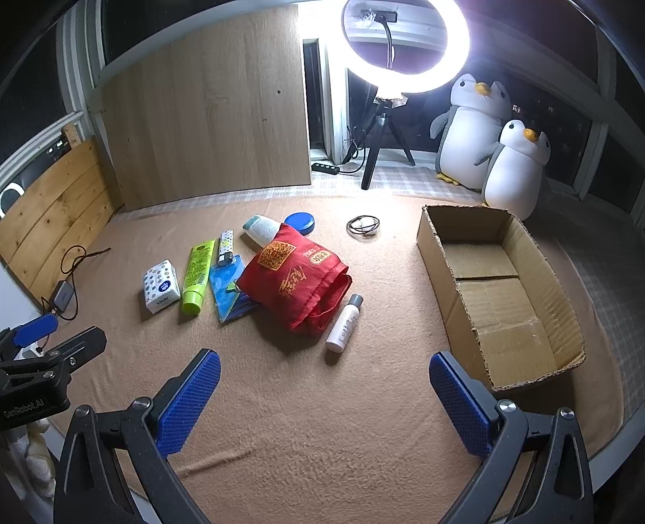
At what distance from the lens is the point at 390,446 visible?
191 mm

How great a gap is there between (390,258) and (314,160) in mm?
373

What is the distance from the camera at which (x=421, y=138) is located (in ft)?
1.743

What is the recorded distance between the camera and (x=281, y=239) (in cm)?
29.4

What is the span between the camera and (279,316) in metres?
0.266

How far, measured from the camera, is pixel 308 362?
0.257 metres

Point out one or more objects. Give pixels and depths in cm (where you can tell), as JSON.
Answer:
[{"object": "coiled cord", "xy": [364, 224]}, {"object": "small white bottle", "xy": [344, 323], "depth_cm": 26.3}, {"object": "tan blanket", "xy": [323, 423], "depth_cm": 21.2}]

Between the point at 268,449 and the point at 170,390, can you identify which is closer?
the point at 170,390

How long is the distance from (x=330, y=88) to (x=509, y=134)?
0.369 metres

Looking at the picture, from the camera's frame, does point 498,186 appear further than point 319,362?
Yes

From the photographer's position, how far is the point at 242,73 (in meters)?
0.343

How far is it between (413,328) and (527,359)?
0.530 feet

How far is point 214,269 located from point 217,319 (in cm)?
8.9

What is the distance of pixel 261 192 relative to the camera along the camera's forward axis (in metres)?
0.500

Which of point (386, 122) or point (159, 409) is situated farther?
point (386, 122)

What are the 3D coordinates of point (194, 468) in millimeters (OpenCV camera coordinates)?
(-134, 196, 176)

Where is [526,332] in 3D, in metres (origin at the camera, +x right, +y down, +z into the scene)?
(0.264, 0.068, 0.238)

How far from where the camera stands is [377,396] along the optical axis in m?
0.226
